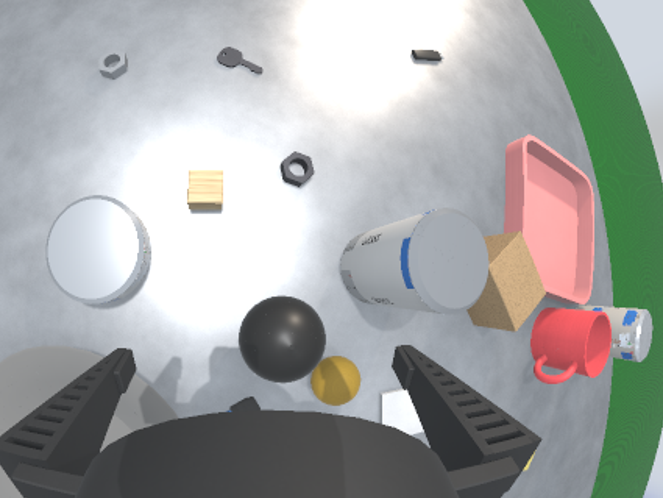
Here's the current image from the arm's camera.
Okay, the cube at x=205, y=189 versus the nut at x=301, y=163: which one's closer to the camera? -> The cube.
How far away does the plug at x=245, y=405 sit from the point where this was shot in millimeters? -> Around 265 millimeters.
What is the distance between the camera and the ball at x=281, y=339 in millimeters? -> Around 223 millimeters.
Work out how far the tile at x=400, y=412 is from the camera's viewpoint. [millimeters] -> Around 315 millimeters.
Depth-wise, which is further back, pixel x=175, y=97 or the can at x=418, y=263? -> Pixel x=175, y=97.
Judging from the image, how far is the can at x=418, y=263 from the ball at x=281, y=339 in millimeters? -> Around 102 millimeters.
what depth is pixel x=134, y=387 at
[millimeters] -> Around 226 millimeters.
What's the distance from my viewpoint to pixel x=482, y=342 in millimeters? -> Around 360 millimeters.
